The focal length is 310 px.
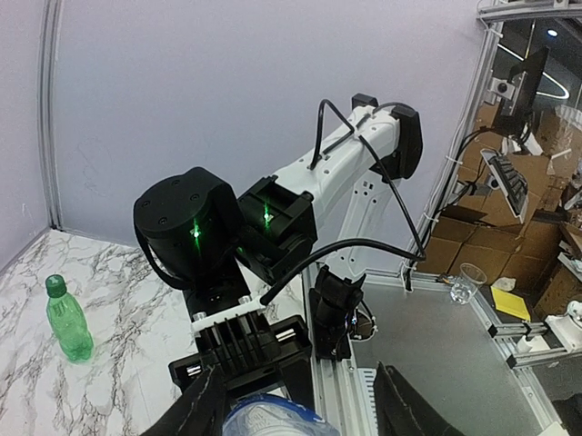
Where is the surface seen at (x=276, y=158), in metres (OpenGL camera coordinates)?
(-0.044, 0.146, -0.674)

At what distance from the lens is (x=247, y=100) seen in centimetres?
61.0

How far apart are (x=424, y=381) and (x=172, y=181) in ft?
1.872

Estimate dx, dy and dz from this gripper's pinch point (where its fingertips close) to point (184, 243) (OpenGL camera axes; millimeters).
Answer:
(-75, 40, -99)

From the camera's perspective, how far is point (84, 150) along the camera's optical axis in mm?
636

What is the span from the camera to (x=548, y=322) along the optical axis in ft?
2.278

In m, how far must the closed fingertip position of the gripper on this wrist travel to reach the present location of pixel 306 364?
0.098

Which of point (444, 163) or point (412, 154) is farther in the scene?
point (444, 163)

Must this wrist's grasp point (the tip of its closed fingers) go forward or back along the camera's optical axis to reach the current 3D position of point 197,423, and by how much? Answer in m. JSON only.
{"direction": "back", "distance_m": 0.027}

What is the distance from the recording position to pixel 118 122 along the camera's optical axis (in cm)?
61.2

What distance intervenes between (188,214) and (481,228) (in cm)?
242.2

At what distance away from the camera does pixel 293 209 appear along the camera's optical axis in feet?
0.895

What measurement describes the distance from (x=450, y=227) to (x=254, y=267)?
7.105 ft

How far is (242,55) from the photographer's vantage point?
0.563m

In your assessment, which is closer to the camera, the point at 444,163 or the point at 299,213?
the point at 299,213

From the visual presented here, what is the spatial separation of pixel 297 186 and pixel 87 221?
2.413ft

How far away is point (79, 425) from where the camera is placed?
297 mm

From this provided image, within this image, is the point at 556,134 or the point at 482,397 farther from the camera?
the point at 556,134

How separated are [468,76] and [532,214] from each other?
219.6cm

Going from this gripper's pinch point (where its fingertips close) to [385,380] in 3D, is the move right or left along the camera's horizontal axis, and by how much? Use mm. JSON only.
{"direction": "right", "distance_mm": 26}

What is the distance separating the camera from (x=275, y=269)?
0.249m

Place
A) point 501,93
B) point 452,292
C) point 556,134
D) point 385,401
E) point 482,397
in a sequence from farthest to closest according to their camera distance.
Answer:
1. point 556,134
2. point 452,292
3. point 501,93
4. point 482,397
5. point 385,401

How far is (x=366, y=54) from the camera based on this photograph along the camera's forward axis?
0.566 metres

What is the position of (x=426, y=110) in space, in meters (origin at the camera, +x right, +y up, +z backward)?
(0.296, 0.258, -0.623)

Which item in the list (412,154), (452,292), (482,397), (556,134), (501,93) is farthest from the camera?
(556,134)

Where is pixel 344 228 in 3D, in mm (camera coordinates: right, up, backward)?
(79, -8, -511)

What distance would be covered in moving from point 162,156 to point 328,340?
21.42 inches
